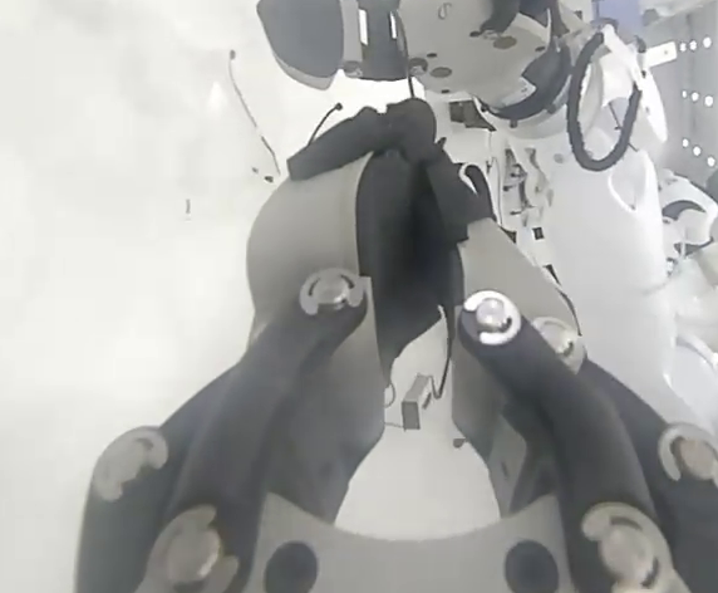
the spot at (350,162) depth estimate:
0.125 metres.
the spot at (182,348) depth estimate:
0.336 metres.
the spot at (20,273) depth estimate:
0.246 metres.
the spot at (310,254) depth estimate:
0.112 metres.
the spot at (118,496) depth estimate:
0.080 metres.
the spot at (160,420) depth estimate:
0.326 metres.
